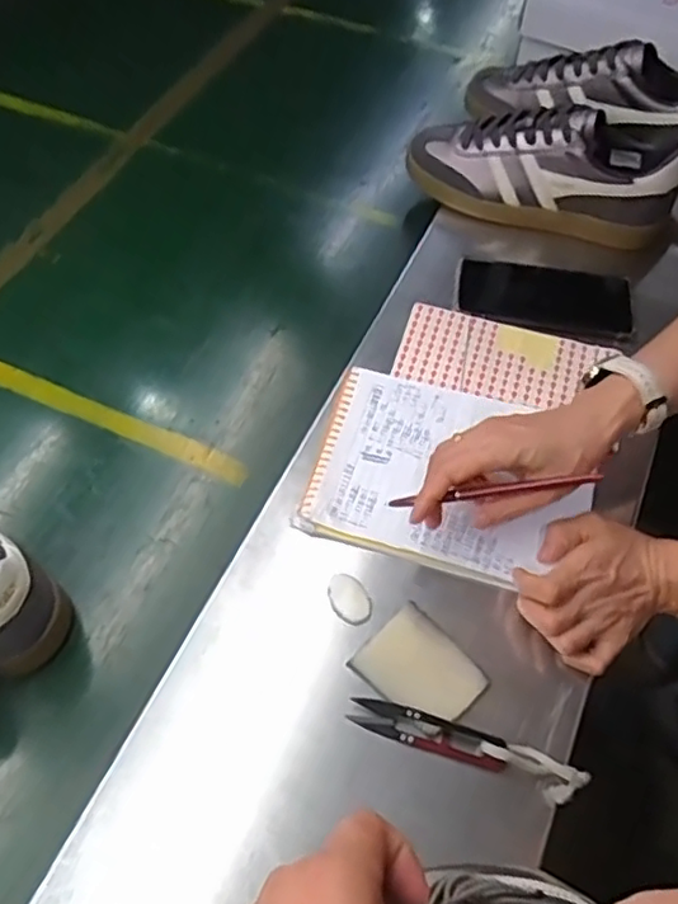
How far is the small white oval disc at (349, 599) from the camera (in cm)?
51.9
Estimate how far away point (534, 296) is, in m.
0.67
